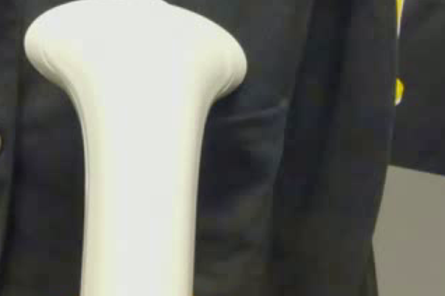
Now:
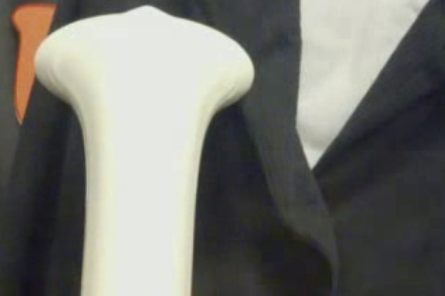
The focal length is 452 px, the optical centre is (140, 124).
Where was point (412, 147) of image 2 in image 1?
out of view
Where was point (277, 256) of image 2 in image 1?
out of view
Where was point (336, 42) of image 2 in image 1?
out of view
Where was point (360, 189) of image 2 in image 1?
out of view
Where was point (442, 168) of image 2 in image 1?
out of view
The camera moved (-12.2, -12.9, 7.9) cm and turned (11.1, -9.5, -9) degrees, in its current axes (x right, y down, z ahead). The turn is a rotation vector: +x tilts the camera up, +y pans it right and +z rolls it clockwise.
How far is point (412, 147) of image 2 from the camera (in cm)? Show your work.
Match in image 1: out of view, so can't triangulate
Depth ≈ 19.2 cm
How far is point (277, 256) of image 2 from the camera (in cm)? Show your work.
Match in image 1: out of view, so can't triangulate
Depth ≈ 21.9 cm
